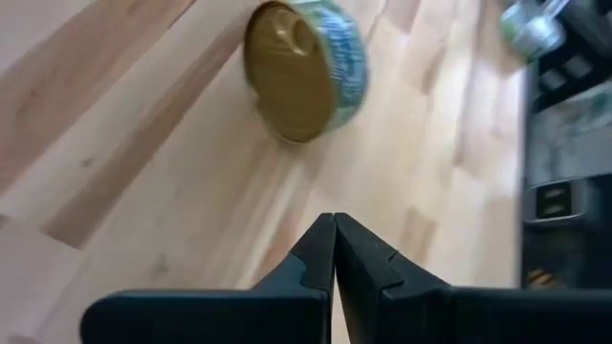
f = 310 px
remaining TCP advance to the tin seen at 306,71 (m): 0.083
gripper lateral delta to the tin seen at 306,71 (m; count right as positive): -0.011
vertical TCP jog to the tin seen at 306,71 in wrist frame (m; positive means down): -0.051
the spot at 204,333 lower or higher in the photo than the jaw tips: lower
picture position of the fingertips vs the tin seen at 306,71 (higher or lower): lower
